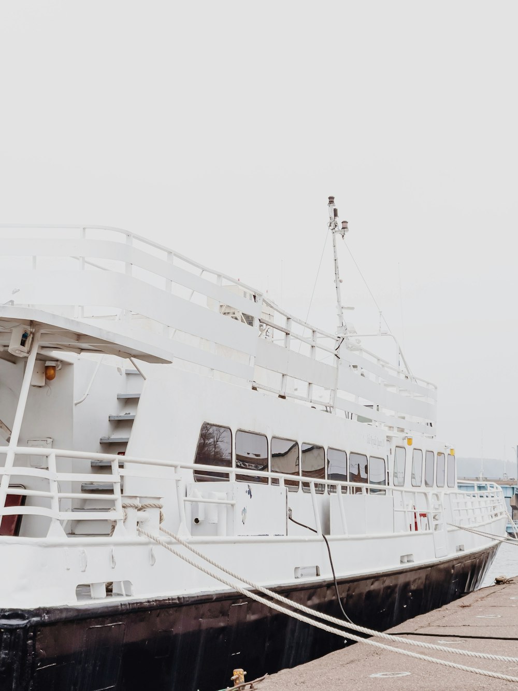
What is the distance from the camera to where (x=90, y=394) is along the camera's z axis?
9.24 m

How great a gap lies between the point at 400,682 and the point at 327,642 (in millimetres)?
2625

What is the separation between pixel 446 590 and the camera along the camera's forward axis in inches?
548

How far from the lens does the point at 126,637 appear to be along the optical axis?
6.56 metres

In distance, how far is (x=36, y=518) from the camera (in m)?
8.52

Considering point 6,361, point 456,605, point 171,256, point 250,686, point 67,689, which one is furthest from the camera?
point 456,605

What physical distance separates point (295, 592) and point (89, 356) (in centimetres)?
389

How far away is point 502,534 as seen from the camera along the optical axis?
63.7 ft

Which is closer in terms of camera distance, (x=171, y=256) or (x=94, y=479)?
(x=94, y=479)

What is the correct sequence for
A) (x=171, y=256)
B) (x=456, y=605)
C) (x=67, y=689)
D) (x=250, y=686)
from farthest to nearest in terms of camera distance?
(x=456, y=605) > (x=171, y=256) > (x=250, y=686) > (x=67, y=689)

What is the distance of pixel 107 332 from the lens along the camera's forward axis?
719 cm

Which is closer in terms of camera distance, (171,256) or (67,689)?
(67,689)

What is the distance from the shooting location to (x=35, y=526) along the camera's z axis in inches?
334

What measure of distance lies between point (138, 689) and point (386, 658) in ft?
9.52

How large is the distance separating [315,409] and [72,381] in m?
4.39

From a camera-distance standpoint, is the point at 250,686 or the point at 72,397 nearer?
the point at 250,686

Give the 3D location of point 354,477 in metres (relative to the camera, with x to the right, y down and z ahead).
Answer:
(1.62, 2.24, 12.81)

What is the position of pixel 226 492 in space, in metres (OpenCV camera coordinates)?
(-0.36, 1.62, 8.31)

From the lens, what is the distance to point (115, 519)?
22.2 feet

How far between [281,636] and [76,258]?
5.18m

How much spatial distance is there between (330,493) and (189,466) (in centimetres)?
525

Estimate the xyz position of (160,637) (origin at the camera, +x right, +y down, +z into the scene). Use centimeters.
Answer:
(-90, 268, 690)

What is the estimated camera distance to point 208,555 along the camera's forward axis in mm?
7562
